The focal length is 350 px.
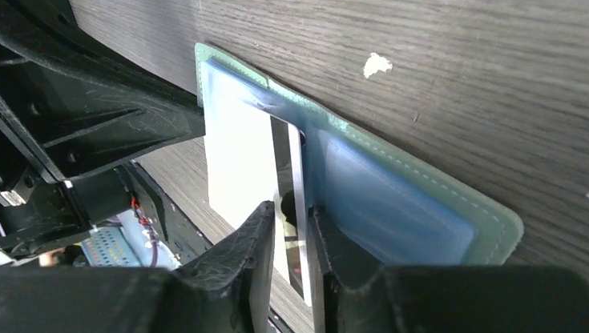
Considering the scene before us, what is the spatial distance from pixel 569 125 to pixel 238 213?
0.155 meters

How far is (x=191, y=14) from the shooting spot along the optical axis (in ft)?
0.582

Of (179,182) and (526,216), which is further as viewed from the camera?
(179,182)

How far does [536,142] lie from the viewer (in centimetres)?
7.7

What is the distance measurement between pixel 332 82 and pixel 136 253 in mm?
762

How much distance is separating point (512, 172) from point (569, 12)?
0.118 feet

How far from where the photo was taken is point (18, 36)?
0.445 ft

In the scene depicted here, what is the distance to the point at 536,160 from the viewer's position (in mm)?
79

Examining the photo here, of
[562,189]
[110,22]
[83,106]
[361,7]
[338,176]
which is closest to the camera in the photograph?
[562,189]

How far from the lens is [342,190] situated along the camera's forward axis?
125 millimetres

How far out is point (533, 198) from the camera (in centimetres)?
8.2

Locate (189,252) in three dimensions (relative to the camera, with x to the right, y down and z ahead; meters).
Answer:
(-0.115, 0.094, 0.378)

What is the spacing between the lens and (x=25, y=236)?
0.350 meters

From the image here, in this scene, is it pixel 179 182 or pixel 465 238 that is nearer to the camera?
pixel 465 238

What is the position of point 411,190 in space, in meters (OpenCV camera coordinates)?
(0.035, 0.007, 0.102)

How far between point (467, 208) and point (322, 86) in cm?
6.2

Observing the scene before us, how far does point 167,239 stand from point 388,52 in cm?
38.9

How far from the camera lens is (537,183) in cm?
8.0

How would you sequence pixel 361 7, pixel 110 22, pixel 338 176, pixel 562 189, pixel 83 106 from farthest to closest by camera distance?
pixel 110 22
pixel 83 106
pixel 338 176
pixel 361 7
pixel 562 189

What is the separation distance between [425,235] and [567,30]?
62 millimetres

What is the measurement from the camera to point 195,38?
0.183 metres

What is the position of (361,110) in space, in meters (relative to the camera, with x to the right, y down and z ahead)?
(0.022, -0.018, 0.114)

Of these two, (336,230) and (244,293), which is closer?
(244,293)
